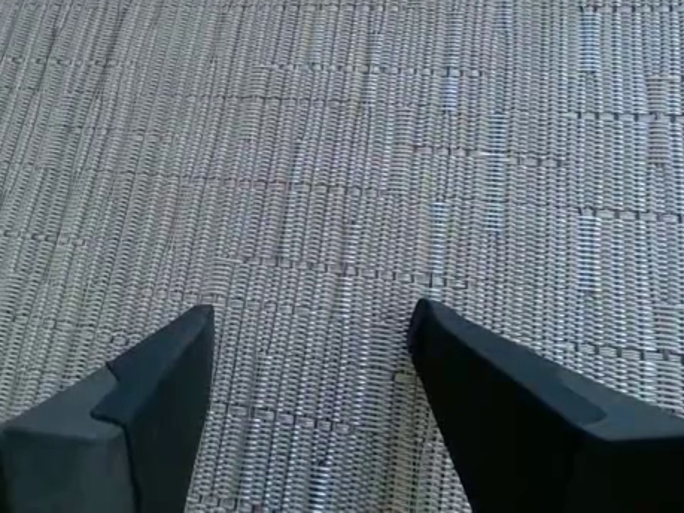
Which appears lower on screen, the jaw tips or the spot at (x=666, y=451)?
In the camera image, the spot at (x=666, y=451) appears lower than the jaw tips.
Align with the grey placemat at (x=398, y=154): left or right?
From what I can see, right.
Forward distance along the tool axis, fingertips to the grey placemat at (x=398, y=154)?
The grey placemat at (x=398, y=154): 2.9 centimeters.
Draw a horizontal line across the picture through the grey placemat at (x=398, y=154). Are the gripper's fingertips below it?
Yes.
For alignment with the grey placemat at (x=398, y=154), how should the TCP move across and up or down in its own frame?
It's 2.1 centimeters to the right and 3.4 centimeters up.
